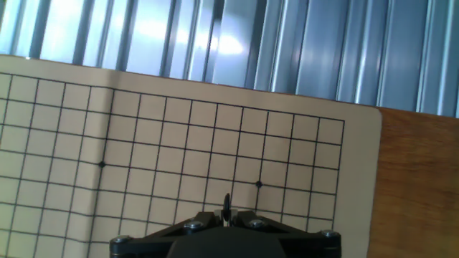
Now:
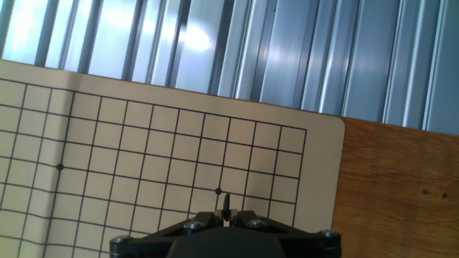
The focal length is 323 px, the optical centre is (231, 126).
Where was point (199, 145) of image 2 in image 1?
[238, 139]
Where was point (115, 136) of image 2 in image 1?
[155, 132]
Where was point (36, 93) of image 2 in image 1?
[76, 92]
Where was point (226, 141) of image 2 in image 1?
[265, 134]
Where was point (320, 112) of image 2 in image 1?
[356, 103]
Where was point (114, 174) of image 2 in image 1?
[156, 170]
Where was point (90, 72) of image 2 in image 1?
[127, 70]
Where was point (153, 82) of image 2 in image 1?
[190, 78]
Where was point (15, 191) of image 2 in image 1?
[57, 190]
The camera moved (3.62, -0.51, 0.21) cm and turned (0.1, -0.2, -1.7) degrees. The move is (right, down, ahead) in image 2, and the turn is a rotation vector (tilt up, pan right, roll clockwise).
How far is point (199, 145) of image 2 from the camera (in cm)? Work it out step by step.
Same point in image 1: (238, 139)
Lens distortion: small
With the camera's turn undone = (238, 139) rotated by (-0.1, 0.2, 1.7) degrees = (239, 140)
Disparity in x = 239 - 199 = 40 px
Pixels from centre = 239 - 231 = 8 px
Depth = (focal length × move right - pixels from centre × move ahead) / disparity = (323 × 3.62 - 8 × 0.21) / 40 = (1169.26 - 1.68) / 40 = 1167.58 / 40 = 29.2 cm
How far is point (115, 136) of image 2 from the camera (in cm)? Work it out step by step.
Same point in image 1: (155, 132)
Lens distortion: small
With the camera's turn undone = (155, 132) rotated by (-0.1, 0.2, 1.7) degrees = (156, 130)
Disparity in x = 156 - 115 = 41 px
Pixels from centre = 156 - 231 = -75 px
Depth = (focal length × move right - pixels from centre × move ahead) / disparity = (323 × 3.62 - (-75) × 0.21) / 41 = (1169.26 - (-15.75)) / 41 = 1185.01 / 41 = 28.9 cm
